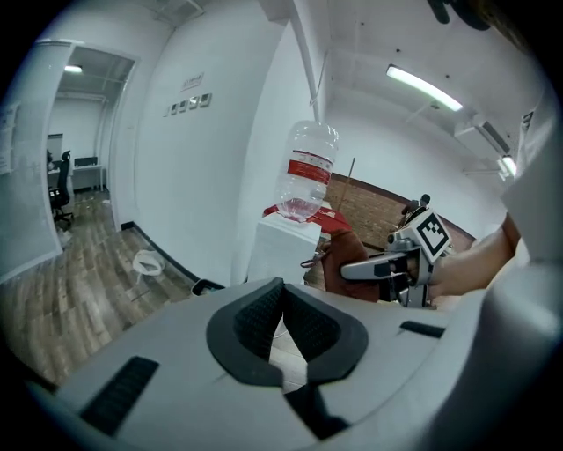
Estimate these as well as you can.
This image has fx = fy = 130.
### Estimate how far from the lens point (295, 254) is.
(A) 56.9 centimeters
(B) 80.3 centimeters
(A)

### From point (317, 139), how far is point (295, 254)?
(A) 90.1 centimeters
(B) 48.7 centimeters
(B)

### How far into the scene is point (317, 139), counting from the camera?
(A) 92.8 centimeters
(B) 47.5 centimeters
(B)

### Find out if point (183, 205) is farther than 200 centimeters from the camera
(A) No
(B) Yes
(A)

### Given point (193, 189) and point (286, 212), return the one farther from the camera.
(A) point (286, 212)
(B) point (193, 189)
(B)

